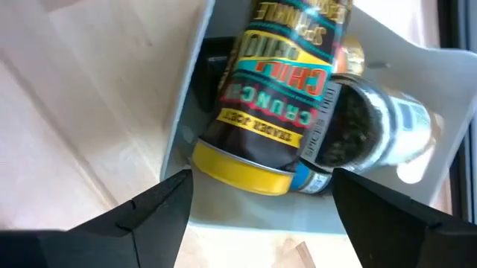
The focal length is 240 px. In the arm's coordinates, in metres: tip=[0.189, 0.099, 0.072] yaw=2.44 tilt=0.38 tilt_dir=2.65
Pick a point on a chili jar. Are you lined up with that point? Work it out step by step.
Chili jar: at (279, 88)
Where the gripper would land: (262, 178)
Offset right in the image: about 0.010 m
Offset up in the image: about 0.038 m
Image right, in the arm's axes = (cos(yaw), sin(yaw)) = (cos(2.44), sin(2.44)) = (-0.764, 0.645)
Image up, in the arm's axes = (-sin(yaw), cos(yaw)) = (-0.645, -0.764)
Move = offset right * image right + offset up * image up = 0.010 * (-0.764, 0.645) + 0.038 * (-0.645, -0.764) = (-0.032, -0.023) m
Target = tip + move = (0.189, 0.099) + (-0.032, -0.023) = (0.157, 0.076) m
Distance to move = sqrt((-0.032)^2 + (-0.023)^2) = 0.039 m
Lined up (within 0.02 m)? 0.039 >= 0.02, so no
